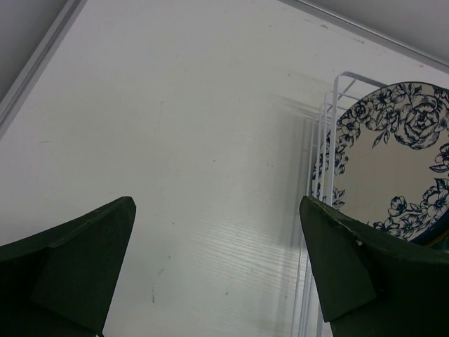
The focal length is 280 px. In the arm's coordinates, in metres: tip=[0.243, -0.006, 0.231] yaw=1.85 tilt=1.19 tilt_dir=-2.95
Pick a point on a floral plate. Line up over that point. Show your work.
Floral plate: pixel (391, 182)
Going straight down, the gripper lands at: (187, 235)
Gap right in the picture ≈ 0.223 m
Gap up in the picture ≈ 0.052 m
Picture right, in the arm's axes = (cos(yaw), sin(yaw)) = (cos(1.85), sin(1.85)) = (-0.276, 0.961)
Picture up, in the arm's axes = (-sin(yaw), cos(yaw)) = (-0.961, -0.276)
Move = gap right × picture right + gap up × picture up = 0.223 × (-0.276, 0.961) + 0.052 × (-0.961, -0.276) = (-0.112, 0.200) m
Target = tip + move = (0.243, -0.006) + (-0.112, 0.200) = (0.131, 0.194) m
Distance to move = √((-0.112)² + 0.200²) = 0.229 m
Lined up before moving (within 0.02 m)? 0.229 ≥ 0.02, so no
